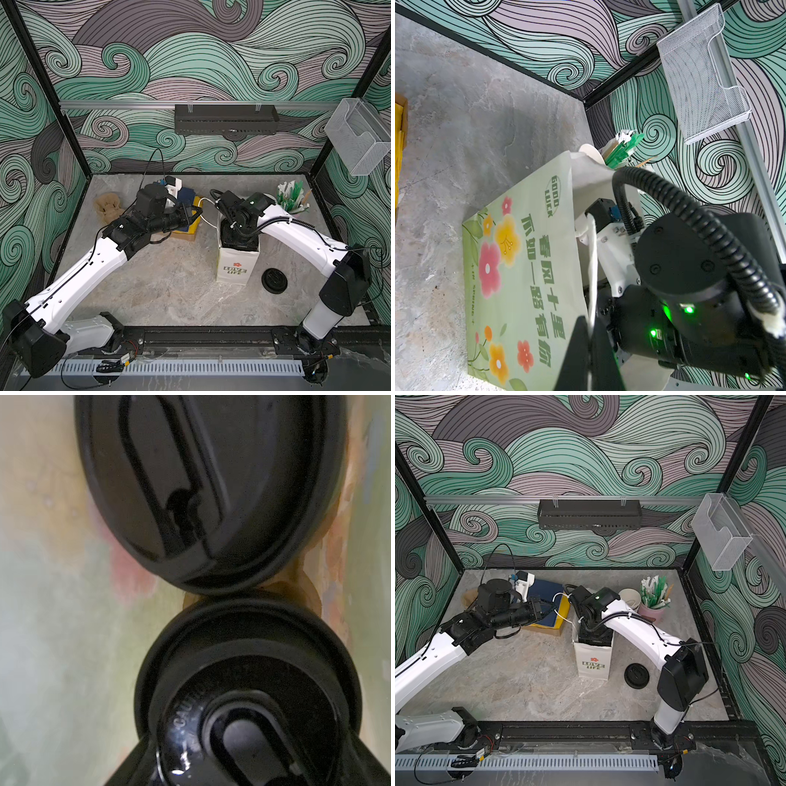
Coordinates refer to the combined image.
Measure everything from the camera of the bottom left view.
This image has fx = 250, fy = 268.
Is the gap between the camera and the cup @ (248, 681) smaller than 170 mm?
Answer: yes
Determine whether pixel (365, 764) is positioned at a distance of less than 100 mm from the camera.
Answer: yes
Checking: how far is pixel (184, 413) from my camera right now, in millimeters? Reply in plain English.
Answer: Pixel (184, 413) has a depth from the camera of 65 mm.
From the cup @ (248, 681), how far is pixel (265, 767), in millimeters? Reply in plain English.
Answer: Going straight from the cup @ (248, 681) to pixel (265, 767) covers 26 mm.
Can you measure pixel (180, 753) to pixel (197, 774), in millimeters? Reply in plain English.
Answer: The distance from pixel (180, 753) to pixel (197, 774) is 9 mm.
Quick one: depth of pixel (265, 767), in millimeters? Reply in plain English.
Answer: From the viewpoint of this photo, pixel (265, 767) is 76 mm away.
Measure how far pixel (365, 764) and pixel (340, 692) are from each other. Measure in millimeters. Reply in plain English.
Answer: As the crow flies, pixel (365, 764) to pixel (340, 692) is 18 mm.
